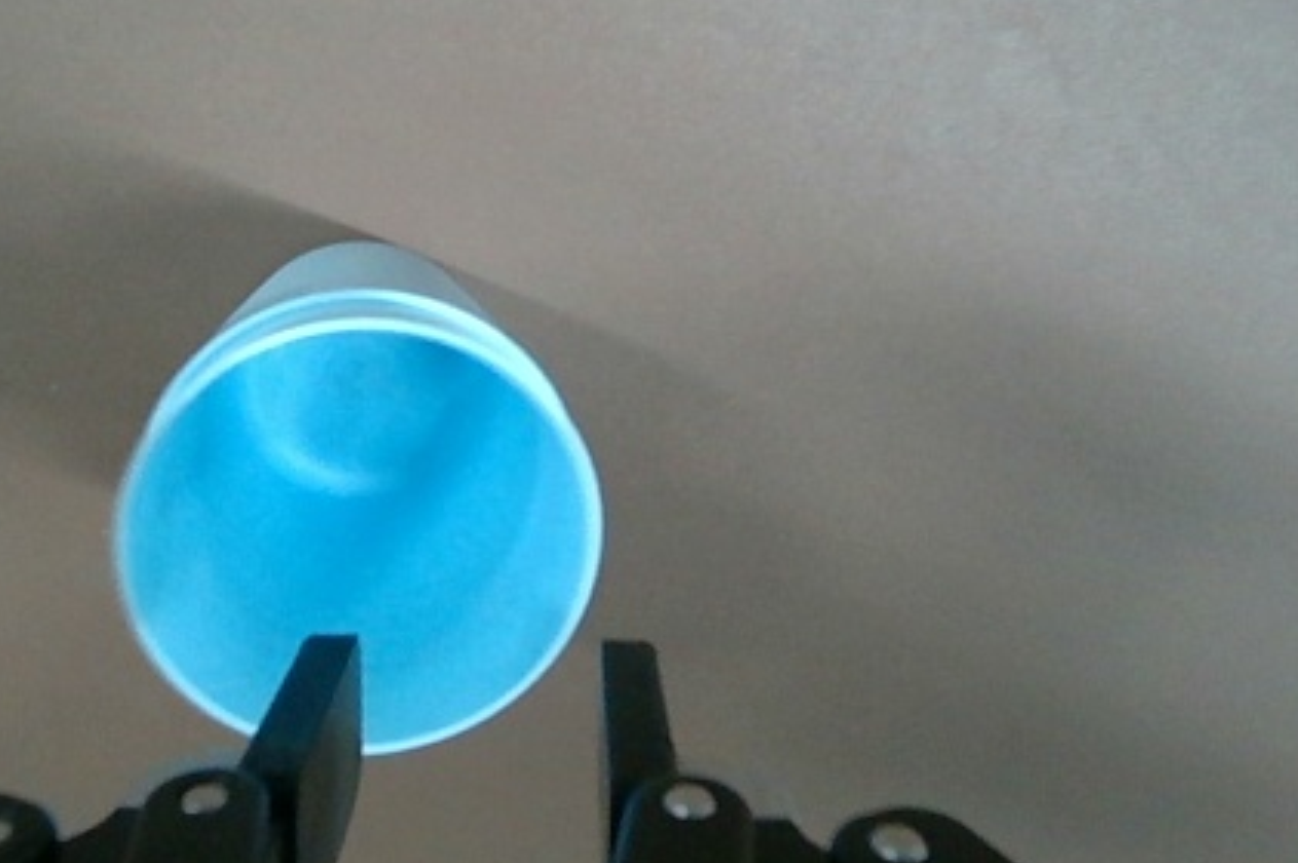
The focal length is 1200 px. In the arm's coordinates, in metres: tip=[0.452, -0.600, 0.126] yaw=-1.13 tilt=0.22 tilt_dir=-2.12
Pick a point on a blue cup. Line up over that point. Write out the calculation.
Blue cup: pixel (362, 470)
Spot straight below the gripper: (446, 437)
Gap right in the image ≈ -0.020 m
Gap up in the image ≈ -0.010 m
Image right, in the arm's axes = (cos(yaw), sin(yaw)) = (cos(-1.13), sin(-1.13)) = (0.427, -0.904)
Image up, in the arm's axes = (-sin(yaw), cos(yaw)) = (0.904, 0.427)
Move = gap right * image right + gap up * image up = -0.020 * (0.427, -0.904) + (-0.010) * (0.904, 0.427) = (-0.018, 0.014) m
Goal = tip + move = (0.452, -0.600) + (-0.018, 0.014) = (0.434, -0.586) m
Distance to move = sqrt((-0.018)^2 + 0.014^2) = 0.023 m
Lined up before moving (within 0.02 m)? 0.023 >= 0.02, so no
